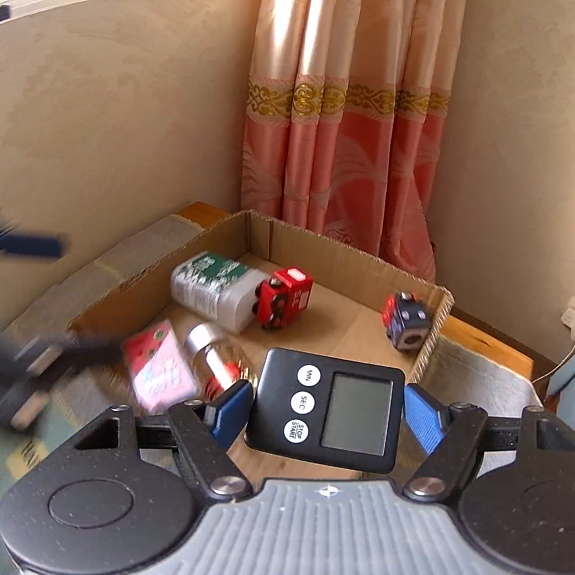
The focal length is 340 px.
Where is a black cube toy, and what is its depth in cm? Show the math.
Location: (406, 321)
Opposite edges: (393, 346), (417, 298)
Apparent size = sqrt((417 - 393)^2 + (346 - 298)^2) = 54 px
Real size: about 5.0 cm
Distance from the camera = focal length * real size / apparent size = 340 * 5.0 / 54 = 31.5 cm
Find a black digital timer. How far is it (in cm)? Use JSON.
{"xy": [327, 412], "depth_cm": 13.0}
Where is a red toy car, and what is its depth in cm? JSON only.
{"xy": [286, 299], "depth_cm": 30.2}
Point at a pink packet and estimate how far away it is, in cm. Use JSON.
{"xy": [159, 366], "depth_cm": 26.1}
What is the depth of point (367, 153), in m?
0.607
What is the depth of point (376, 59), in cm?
46.2
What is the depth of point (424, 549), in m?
0.041
